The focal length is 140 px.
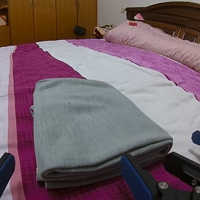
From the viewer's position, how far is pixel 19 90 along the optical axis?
27.2 centimetres

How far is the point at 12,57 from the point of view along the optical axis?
1.837ft

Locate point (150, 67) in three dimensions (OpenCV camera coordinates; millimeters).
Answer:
(218, -139, 568)

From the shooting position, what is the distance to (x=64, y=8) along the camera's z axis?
7.112 feet

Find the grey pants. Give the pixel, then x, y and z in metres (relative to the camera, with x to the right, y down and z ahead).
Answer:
(87,128), at (-0.013, 0.030, 0.147)

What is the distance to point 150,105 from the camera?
0.284 m

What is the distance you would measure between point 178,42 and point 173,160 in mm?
1009

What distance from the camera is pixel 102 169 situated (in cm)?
11.0

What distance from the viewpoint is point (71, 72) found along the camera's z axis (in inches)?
15.66

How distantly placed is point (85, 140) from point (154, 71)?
0.432 metres

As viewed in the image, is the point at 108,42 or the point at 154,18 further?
the point at 154,18

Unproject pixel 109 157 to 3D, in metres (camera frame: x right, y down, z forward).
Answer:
(0.009, 0.047, 0.113)

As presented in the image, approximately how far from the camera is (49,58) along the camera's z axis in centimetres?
53.8

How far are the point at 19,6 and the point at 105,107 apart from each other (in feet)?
8.408

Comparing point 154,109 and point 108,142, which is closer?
point 108,142

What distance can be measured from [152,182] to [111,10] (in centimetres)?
263.5

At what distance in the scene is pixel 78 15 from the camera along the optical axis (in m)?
2.356

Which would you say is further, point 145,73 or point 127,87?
point 145,73
